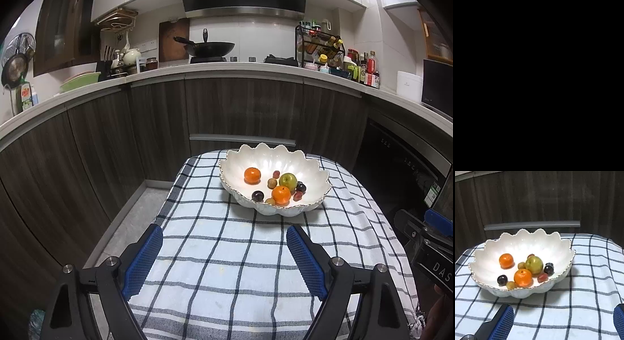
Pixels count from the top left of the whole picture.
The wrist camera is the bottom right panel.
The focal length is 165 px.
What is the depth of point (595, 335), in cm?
28.8
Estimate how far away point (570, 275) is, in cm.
44.3
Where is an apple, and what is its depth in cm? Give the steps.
Position in the image: (534, 264)
Edges: (527, 257), (541, 272)
Size in the image = √((541 - 527)² + (272 - 257)²) = 21 px
Real size ≈ 5.2 cm
Distance = focal length × real size / size in the image = 165 × 5.2 / 21 = 40.9 cm
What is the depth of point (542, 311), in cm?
34.4
